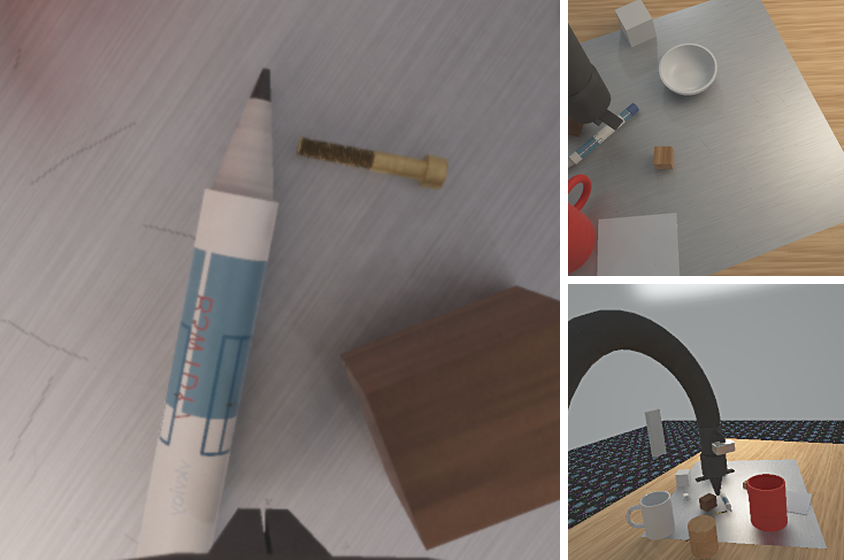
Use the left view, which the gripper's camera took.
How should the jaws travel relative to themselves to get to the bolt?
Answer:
1 inch right, 3 inches up, 0 inches forward
